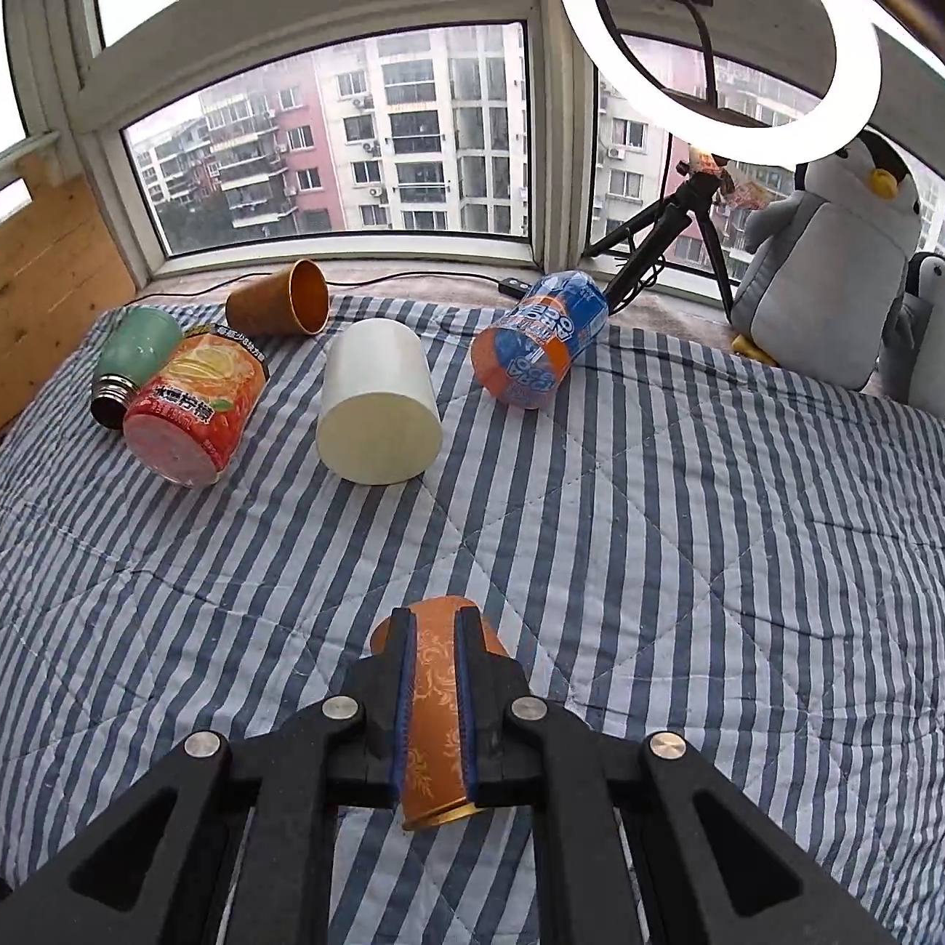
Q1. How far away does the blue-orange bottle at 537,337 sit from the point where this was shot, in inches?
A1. 10.4 in

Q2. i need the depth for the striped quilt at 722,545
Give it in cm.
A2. 23.0 cm

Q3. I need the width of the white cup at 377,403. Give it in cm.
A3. 6.4 cm

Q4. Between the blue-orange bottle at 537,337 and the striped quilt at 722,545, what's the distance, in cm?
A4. 17.3 cm

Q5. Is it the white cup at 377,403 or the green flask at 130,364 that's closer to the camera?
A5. the white cup

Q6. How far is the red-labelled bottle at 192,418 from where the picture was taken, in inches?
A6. 9.5 in

